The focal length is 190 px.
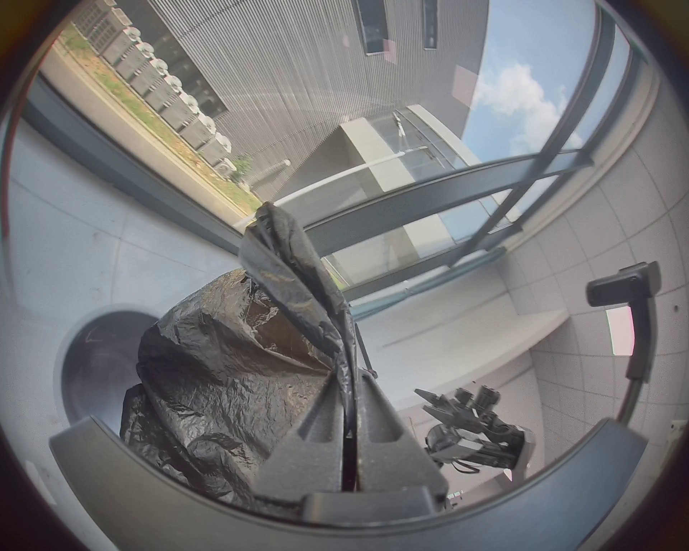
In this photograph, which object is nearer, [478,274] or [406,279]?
[406,279]

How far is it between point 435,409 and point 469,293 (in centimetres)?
328.4

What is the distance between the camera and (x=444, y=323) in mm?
2962

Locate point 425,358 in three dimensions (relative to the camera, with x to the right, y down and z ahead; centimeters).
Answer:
(138.6, 141.3, 288.2)

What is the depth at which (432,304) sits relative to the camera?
3078mm

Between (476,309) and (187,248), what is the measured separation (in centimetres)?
380.6

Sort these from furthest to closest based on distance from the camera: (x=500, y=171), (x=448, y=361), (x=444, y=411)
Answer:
(x=448, y=361), (x=500, y=171), (x=444, y=411)

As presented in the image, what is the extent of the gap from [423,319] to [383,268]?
147.9 centimetres

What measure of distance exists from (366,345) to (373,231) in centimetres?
269.5

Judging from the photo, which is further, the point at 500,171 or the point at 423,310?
the point at 423,310

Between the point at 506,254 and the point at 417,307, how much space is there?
186.0 centimetres

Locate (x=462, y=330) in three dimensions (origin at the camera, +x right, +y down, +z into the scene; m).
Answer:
(2.066, 0.951, 2.867)

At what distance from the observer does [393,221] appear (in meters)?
0.85

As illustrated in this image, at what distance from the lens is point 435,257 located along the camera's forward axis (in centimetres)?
217.4

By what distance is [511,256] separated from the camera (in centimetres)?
248.6

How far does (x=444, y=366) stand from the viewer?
2778 mm

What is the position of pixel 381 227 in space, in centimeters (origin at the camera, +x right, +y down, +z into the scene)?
(17.6, -22.8, 85.6)

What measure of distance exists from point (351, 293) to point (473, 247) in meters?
1.81

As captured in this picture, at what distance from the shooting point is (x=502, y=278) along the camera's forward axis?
287.0 cm

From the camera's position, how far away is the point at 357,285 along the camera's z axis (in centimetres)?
237.5

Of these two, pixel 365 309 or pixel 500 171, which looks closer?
pixel 500 171

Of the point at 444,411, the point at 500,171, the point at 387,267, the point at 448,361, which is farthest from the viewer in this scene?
the point at 448,361

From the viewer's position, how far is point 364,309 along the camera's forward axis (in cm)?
297.7
